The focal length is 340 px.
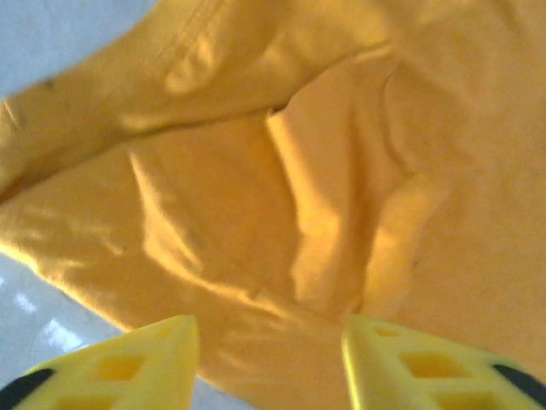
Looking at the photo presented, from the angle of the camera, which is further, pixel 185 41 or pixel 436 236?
pixel 436 236

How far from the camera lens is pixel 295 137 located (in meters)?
0.199

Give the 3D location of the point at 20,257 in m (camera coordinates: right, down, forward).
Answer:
(-0.121, 0.025, 0.162)

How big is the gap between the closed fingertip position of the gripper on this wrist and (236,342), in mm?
128

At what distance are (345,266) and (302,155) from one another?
79 millimetres

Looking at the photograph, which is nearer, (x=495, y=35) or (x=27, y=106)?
(x=27, y=106)

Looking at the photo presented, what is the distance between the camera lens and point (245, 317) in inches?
8.20

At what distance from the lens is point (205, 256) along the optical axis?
0.195m

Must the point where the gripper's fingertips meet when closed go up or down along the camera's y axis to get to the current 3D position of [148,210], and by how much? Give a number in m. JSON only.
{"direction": "up", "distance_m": 0.033}

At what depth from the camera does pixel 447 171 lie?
9.30 inches

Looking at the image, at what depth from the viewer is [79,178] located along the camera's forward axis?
170 mm

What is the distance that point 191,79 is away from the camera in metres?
0.178

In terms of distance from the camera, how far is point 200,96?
0.181 m

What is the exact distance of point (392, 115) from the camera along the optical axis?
21.6 cm

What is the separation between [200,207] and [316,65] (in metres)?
0.107

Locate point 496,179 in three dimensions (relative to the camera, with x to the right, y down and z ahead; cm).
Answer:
(17.3, -2.0, 25.1)

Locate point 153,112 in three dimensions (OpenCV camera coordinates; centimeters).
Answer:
(-6.0, -4.9, 17.5)

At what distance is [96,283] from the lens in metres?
0.172

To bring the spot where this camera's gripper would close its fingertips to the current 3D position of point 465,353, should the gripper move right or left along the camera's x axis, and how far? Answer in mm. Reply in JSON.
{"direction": "right", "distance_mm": 39}

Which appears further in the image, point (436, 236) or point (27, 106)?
point (436, 236)

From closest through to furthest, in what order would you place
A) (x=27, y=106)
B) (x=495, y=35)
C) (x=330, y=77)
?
(x=27, y=106) → (x=330, y=77) → (x=495, y=35)

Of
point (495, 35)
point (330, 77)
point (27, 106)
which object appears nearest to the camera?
point (27, 106)

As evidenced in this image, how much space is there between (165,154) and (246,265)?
0.080 m

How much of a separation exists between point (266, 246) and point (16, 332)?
140 millimetres

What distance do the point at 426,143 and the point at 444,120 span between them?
0.070ft

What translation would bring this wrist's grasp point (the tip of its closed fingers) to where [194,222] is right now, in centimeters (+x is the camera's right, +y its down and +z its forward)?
(-4.3, -2.6, 9.7)

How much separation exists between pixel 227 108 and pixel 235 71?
0.021 metres
